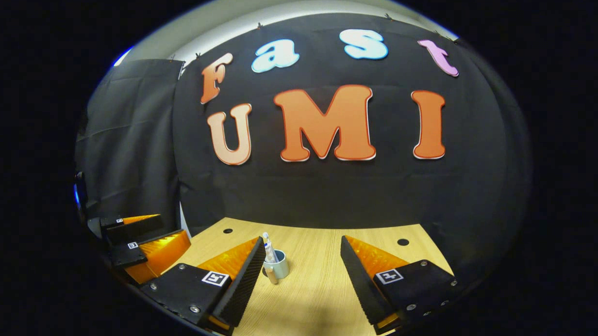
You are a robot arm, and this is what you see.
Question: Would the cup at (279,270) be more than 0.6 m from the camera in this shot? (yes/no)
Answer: No.

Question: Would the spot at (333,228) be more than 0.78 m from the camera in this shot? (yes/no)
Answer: No.

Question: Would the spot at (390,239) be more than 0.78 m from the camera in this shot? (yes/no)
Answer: No.

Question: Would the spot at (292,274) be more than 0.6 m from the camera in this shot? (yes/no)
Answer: No.

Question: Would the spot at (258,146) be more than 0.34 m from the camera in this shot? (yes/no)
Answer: Yes.

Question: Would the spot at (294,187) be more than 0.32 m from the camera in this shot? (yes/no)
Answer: Yes.

